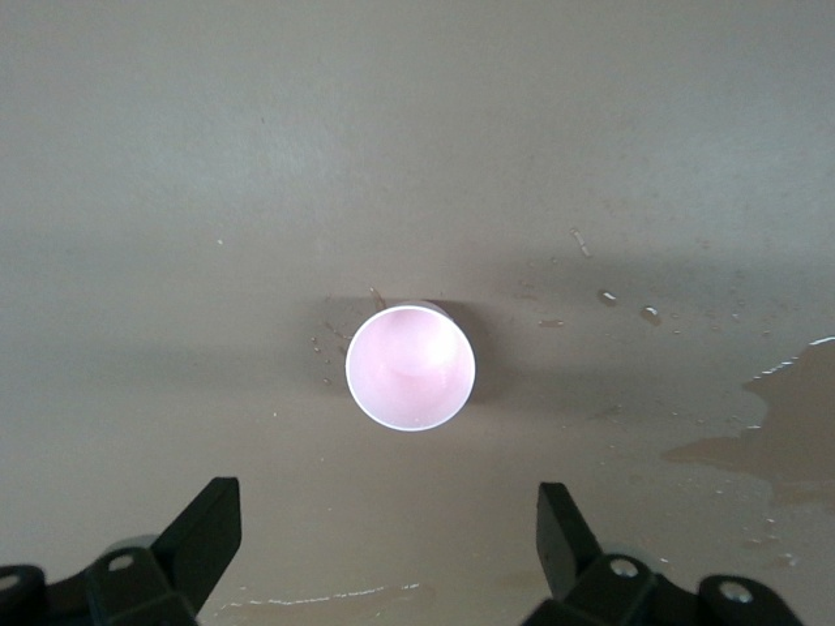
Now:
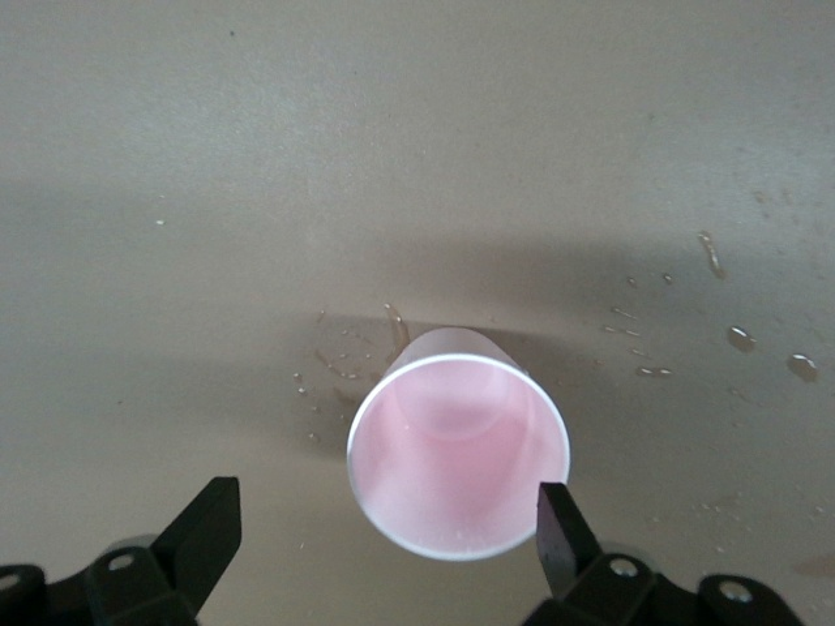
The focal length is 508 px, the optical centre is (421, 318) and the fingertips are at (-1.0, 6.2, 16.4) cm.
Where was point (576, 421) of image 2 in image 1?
[501, 360]
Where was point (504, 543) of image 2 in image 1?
[442, 420]
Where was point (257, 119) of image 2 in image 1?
[280, 172]
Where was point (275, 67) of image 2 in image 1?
[291, 139]
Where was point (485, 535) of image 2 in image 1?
[432, 418]
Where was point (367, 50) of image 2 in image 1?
[348, 126]
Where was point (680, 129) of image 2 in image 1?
[551, 163]
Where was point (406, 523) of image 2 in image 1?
[385, 413]
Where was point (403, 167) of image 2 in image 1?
[376, 198]
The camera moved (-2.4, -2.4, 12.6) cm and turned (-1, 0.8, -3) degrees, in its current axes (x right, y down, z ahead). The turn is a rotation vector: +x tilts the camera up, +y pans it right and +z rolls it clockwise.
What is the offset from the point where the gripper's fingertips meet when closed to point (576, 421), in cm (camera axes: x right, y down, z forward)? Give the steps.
Same point in image 1: (501, 360)
Lens distortion: small
Without the rotation = (501, 360) rotated by (1, -0.8, 3) degrees = (492, 355)
Parallax in x = 492 − 576 = -84 px
Pixels from centre = 492 − 421 = 71 px
Depth = (focal length × move right − pixels from centre × move ahead) ÷ parallax = (508 × (-2.4) − 71 × 12.6) ÷ (-84) = (-1219.2 − 894.6) ÷ (-84) = -2113.8 ÷ (-84) = 25.2 cm
Right of the camera = (x − centre x) × depth ÷ focal length = (576 − 421) × 25.2 ÷ 508 = 7.7 cm
Down from the camera = (y − centre y) × depth ÷ focal length = (421 − 318) × 25.2 ÷ 508 = 5.1 cm
Offset = (right, down, depth) − fingertips = (7.7, 5.1, 25.2) − (-1.0, 6.2, 16.4) = (8.7, -1.1, 8.8) cm
Would the fingertips close on that exact spot? no
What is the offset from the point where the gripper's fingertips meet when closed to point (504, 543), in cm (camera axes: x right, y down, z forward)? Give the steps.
Same point in image 1: (442, 420)
Lens distortion: small
Without the rotation = (442, 420) rotated by (1, -0.8, 3) degrees = (430, 412)
Parallax in y = 412 − 543 = -131 px
Pixels from centre = 412 − 318 = 94 px
Depth = (focal length × move down − pixels from centre × move ahead) ÷ parallax = (508 × (-2.4) − 94 × 12.6) ÷ (-131) = (-1219.2 − 1184.4) ÷ (-131) = -2403.6 ÷ (-131) = 18.3 cm
Right of the camera = (x − centre x) × depth ÷ focal length = (504 − 421) × 18.3 ÷ 508 = 3.0 cm
Down from the camera = (y − centre y) × depth ÷ focal length = (543 − 318) × 18.3 ÷ 508 = 8.1 cm
Offset = (right, down, depth) − fingertips = (3.0, 8.1, 18.3) − (-1.0, 6.2, 16.4) = (4.0, 1.9, 1.9) cm
Would the fingertips close on that exact spot? no
